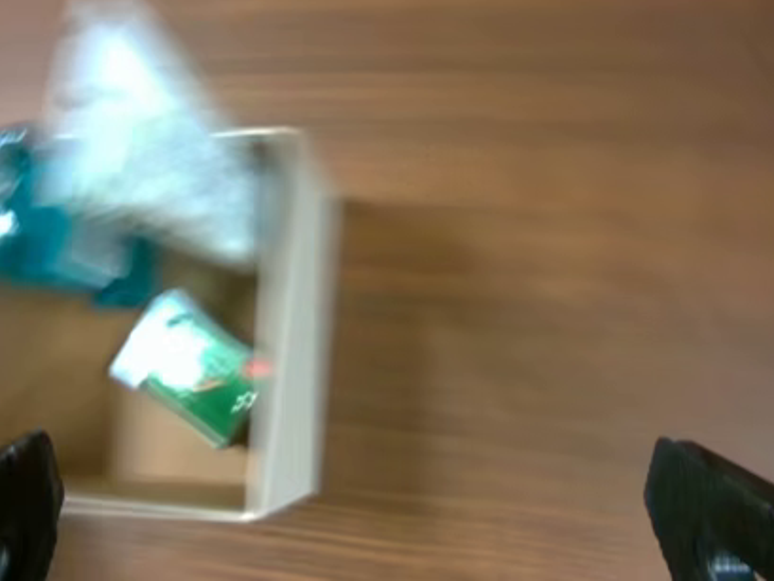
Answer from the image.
1. Suppose a depth sensor's output is colored so far things are bright and near things are dark. Which of the white squeeze tube or the green soap packet at (178, 362) shows up darker?
The white squeeze tube.
2. In a depth image where larger numbers mean farther from the camera, which would have the larger value, the white squeeze tube or the green soap packet at (178, 362)?
The green soap packet.
3. After a vertical flip (top swapped with bottom), which half of the image would the green soap packet at (178, 362) be in, right or left?
Left.
